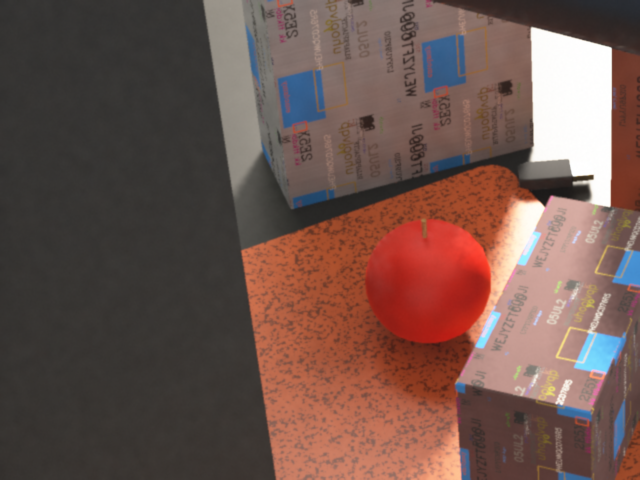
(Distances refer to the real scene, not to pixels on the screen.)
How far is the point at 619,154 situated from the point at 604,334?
0.162 metres

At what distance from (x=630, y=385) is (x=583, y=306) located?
4.7 cm

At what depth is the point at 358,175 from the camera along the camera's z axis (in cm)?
105.4

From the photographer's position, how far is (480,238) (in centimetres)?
101.7

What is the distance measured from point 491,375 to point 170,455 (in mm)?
142

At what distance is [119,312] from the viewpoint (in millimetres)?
744

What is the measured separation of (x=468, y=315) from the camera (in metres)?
0.930

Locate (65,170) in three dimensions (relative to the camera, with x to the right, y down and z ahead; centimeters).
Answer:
(-9.3, -2.5, 69.6)

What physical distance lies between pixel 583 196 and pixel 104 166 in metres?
0.407

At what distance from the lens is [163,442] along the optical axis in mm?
792

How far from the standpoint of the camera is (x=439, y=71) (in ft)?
3.371

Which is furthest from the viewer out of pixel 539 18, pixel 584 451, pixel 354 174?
pixel 354 174

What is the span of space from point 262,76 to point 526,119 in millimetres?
151

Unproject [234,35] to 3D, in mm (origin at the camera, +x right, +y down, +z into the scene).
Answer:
(-54, -128, 1197)

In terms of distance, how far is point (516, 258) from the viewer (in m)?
1.001

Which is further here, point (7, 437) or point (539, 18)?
point (7, 437)

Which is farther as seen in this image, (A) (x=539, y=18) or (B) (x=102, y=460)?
(B) (x=102, y=460)

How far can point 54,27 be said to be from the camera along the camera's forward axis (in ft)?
2.164

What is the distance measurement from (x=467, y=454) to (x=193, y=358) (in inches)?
5.79

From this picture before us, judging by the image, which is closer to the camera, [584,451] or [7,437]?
[7,437]

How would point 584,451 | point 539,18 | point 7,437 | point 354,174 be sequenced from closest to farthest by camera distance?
point 539,18, point 7,437, point 584,451, point 354,174

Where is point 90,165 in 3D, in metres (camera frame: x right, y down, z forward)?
(-0.084, -0.027, 0.699)

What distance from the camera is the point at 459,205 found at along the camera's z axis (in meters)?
1.040
